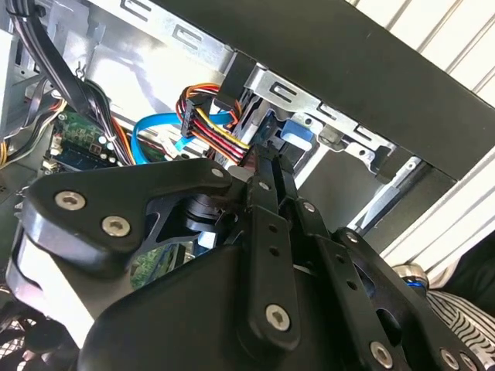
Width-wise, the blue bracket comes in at 1 centimetre.
